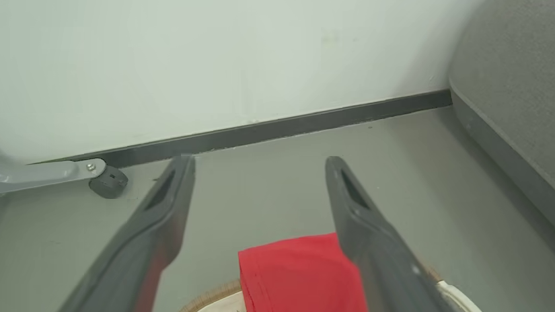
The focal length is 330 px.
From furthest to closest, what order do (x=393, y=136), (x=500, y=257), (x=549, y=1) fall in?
(x=393, y=136), (x=500, y=257), (x=549, y=1)

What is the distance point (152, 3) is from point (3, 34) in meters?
0.21

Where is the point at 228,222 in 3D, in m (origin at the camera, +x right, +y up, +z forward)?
(-0.081, -0.112, 0.537)

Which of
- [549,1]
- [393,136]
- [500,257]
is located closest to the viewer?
[549,1]

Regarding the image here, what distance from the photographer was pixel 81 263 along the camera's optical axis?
480 millimetres

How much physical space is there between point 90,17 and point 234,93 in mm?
247

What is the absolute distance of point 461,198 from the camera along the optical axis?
573mm

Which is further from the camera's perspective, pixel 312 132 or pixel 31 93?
pixel 312 132

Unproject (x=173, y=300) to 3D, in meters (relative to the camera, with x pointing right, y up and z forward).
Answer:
(-0.146, -0.207, 0.450)

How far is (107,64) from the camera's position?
47.3 cm

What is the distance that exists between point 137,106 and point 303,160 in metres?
0.32

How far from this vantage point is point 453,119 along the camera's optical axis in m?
0.70

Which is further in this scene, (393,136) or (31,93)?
(393,136)

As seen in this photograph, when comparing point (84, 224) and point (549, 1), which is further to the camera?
point (84, 224)

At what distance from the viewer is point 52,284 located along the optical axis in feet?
1.50

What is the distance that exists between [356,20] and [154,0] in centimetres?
31.5

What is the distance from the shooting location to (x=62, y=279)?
463 mm

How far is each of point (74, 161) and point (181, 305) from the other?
34.1 centimetres

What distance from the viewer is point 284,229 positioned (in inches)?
20.97

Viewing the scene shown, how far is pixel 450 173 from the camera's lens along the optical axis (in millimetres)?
608

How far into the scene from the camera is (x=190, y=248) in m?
0.50

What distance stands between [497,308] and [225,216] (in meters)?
0.42

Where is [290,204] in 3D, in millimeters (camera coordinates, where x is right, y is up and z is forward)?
(24, -83, 565)
